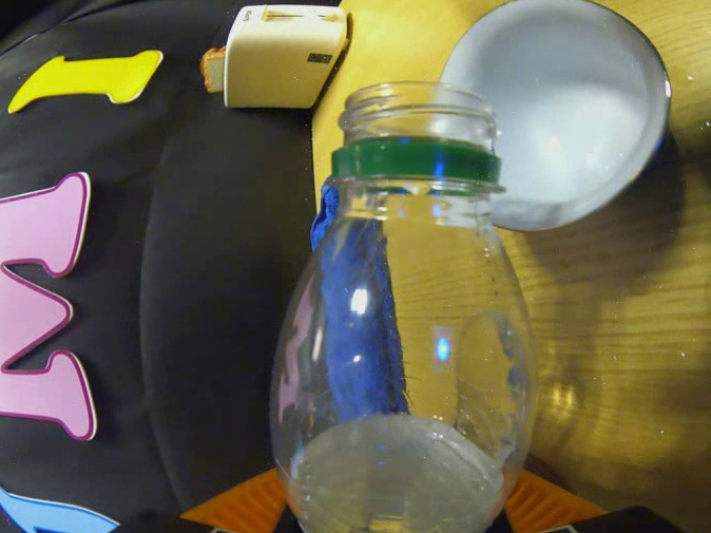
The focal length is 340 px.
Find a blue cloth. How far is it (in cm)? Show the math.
Pixel: (362, 342)
Edge pixels: (325, 323), (395, 314)
Apparent size = sqrt((395 - 325)^2 + (323 - 314)^2) = 71 px
Real size: about 1.5 cm
Depth = focal length * real size / apparent size = 340 * 1.5 / 71 = 7.2 cm
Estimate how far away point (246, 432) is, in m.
0.376
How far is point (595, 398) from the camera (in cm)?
13.5
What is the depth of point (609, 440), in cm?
12.6
